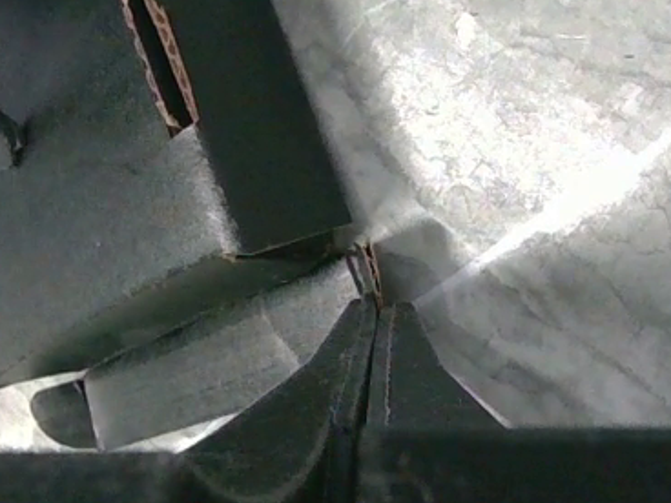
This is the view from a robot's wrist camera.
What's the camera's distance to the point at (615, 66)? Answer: 113 mm.
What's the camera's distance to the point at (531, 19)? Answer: 121 mm.
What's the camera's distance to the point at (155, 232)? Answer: 155 mm.
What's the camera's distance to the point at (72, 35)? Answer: 163 mm.
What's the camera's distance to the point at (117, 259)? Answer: 166 mm.
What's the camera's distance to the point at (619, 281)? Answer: 122 mm.
